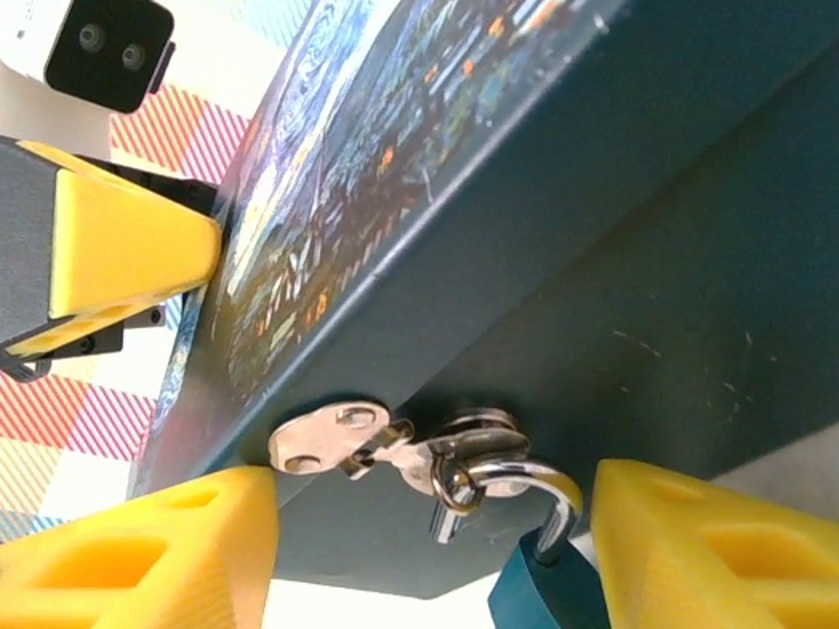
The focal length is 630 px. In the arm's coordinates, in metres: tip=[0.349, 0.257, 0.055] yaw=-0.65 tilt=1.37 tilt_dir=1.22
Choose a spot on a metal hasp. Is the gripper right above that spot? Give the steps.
Metal hasp: at (325, 437)
Where the gripper would land: (431, 493)
Error right in the image ≈ 0.002 m
Error up in the image ≈ 0.002 m
Image right, in the arm's axes = (cos(yaw), sin(yaw)) = (cos(-0.65), sin(-0.65)) = (0.796, -0.605)
Image up, in the arm's axes = (-sin(yaw), cos(yaw)) = (0.605, 0.796)
Move = error right × image right + error up × image up = 0.002 × (0.796, -0.605) + 0.002 × (0.605, 0.796) = (0.003, 0.000) m
Goal = tip + move = (0.349, 0.257) + (0.003, 0.000) = (0.352, 0.257) m
Distance to move = √(0.003² + 0.000²) = 0.003 m
Lined up (within 0.02 m)? 0.003 < 0.02, so yes
